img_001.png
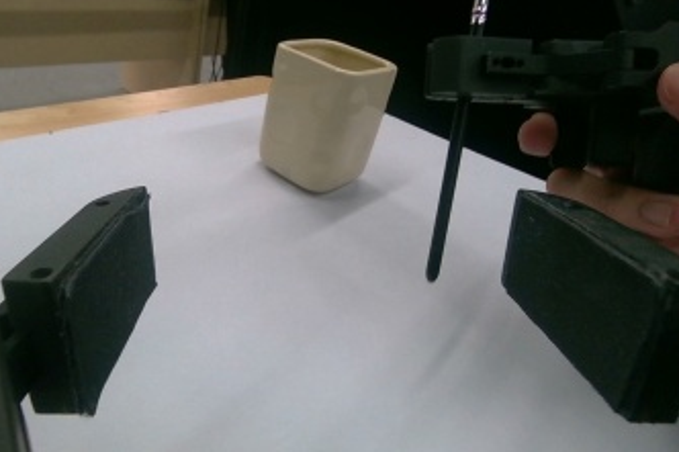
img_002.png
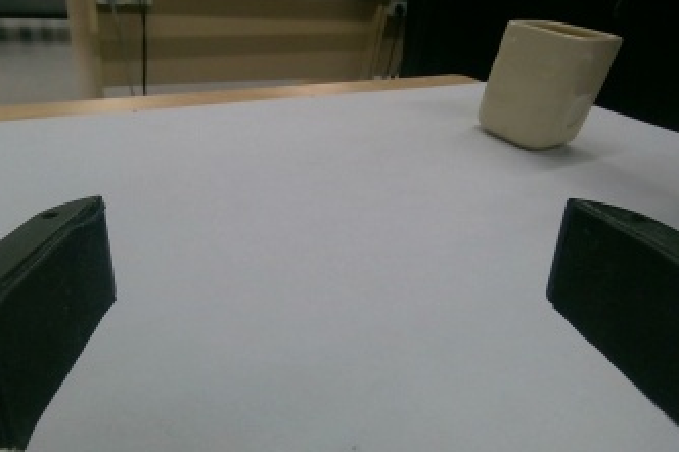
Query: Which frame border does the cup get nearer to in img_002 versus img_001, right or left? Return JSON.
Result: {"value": "right"}
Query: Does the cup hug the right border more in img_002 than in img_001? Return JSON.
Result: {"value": "yes"}
